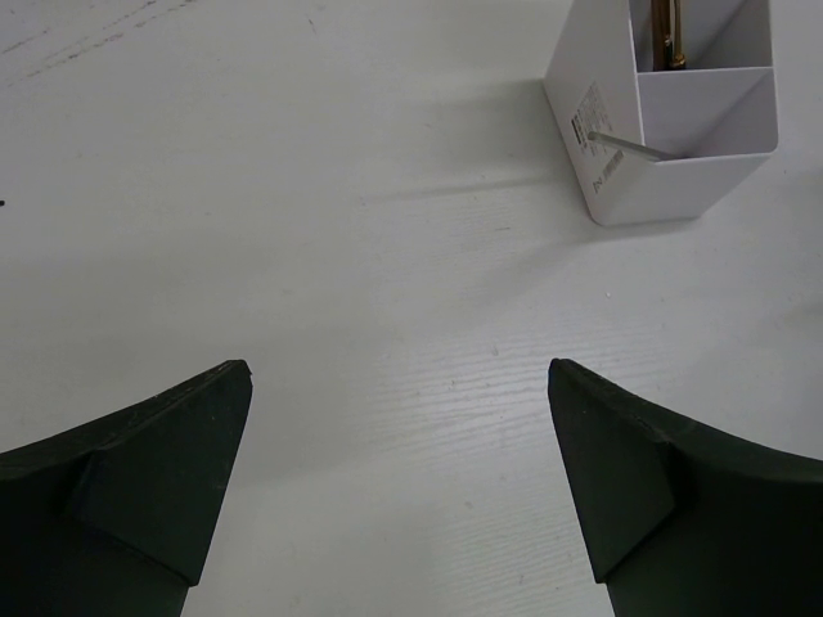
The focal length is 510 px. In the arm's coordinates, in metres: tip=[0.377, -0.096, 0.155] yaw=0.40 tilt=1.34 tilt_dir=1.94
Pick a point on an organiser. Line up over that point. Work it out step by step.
Organiser: pixel (710, 115)
Where the gripper would land: (379, 455)
Offset right in the image: about 0.209 m
Offset up in the image: about 0.207 m
Image right, in the arm's axes = (cos(yaw), sin(yaw)) = (cos(0.40), sin(0.40)) = (0.921, 0.389)
Image up, in the arm's axes = (-sin(yaw), cos(yaw)) = (-0.389, 0.921)
Move = offset right * image right + offset up * image up = 0.209 * (0.921, 0.389) + 0.207 * (-0.389, 0.921) = (0.112, 0.272) m
Target = tip + move = (0.377, -0.096) + (0.112, 0.272) = (0.489, 0.176) m
Distance to move = sqrt(0.112^2 + 0.272^2) = 0.294 m
Already lined up (within 0.02 m)? 0.294 >= 0.02, so no
